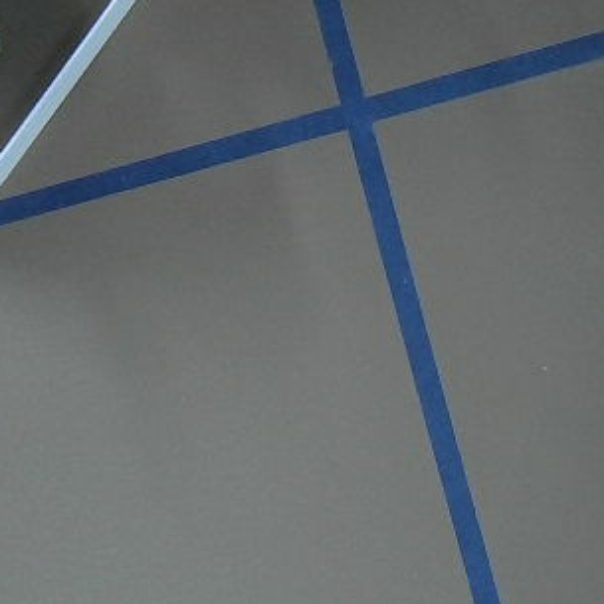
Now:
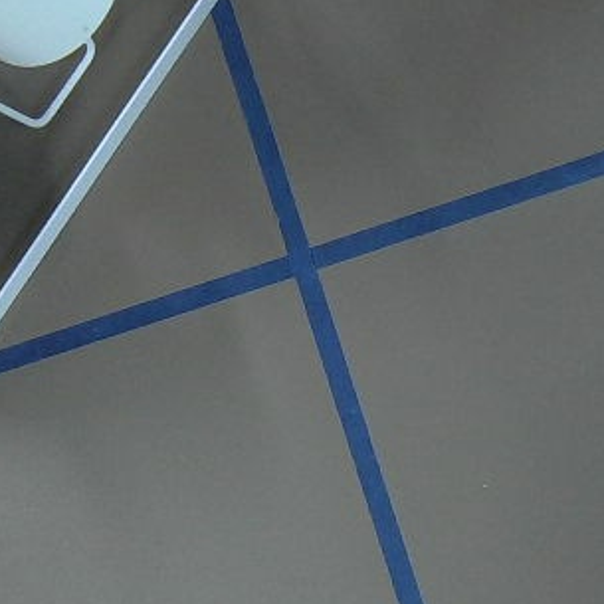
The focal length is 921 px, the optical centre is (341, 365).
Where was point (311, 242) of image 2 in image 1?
[367, 91]
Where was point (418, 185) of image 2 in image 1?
[490, 33]
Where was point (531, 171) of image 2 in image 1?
out of view
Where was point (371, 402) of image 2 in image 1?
[424, 273]
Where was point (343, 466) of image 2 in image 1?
[390, 340]
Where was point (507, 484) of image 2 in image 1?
[569, 368]
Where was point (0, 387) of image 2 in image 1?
[16, 236]
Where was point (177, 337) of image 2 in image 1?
[214, 190]
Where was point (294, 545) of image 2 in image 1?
[332, 424]
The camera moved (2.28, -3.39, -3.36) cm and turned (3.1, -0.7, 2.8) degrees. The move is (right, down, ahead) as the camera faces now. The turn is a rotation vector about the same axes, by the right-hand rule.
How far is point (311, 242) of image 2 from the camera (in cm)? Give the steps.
Match in image 1: (367, 91)
Lens distortion: small
With the camera's turn undone = (367, 91) rotated by (-3.1, 0.7, -2.8) degrees = (366, 143)
Parallax in y = 143 - 242 = -99 px
Pixels from centre = 143 - 365 = -222 px
Depth = (focal length · move down - pixels from centre · move ahead) / parallax = (921 · (-3.39) - (-222) · (-3.36)) / (-99) = (-3122.19 - 745.92) / (-99) = -3868.11 / (-99) = 39.1 cm
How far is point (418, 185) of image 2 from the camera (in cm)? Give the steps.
Match in image 1: (490, 33)
Lens distortion: small
With the camera's turn undone = (490, 33) rotated by (-3.1, 0.7, -2.8) degrees = (484, 81)
Parallax in y = 81 - 185 = -104 px
Pixels from centre = 81 - 365 = -284 px
Depth = (focal length · move down - pixels from centre · move ahead) / parallax = (921 · (-3.39) - (-284) · (-3.36)) / (-104) = (-3122.19 - 954.24) / (-104) = -4076.43 / (-104) = 39.2 cm
